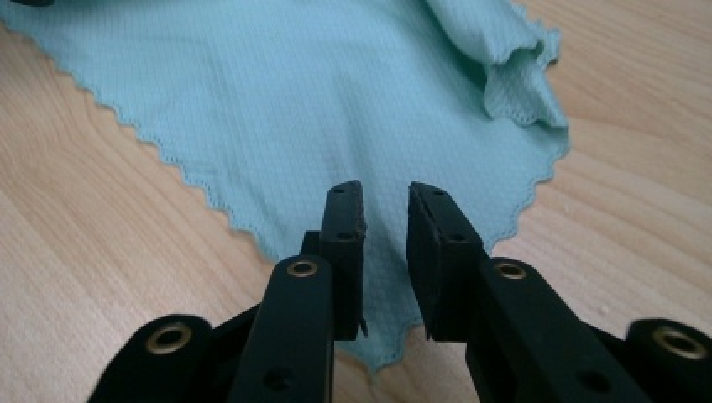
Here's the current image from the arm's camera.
**Question:** How far apart, point to point, are the surface at (551,158) and the surface at (42,331), in centimetres?
**Answer:** 17.4 centimetres.

**Question:** Compute the norm of the vector from the surface at (697,133) to the surface at (402,121). Use centimetres.
**Answer:** 11.5 centimetres.

**Question:** What's the distance to the surface at (42,331) from the camera position, in centimetres?
**Answer:** 10.5 centimetres.

**Question:** How far away does the surface at (697,133) sit from the point where this was shot, in centimetres?
**Answer:** 14.1 centimetres.

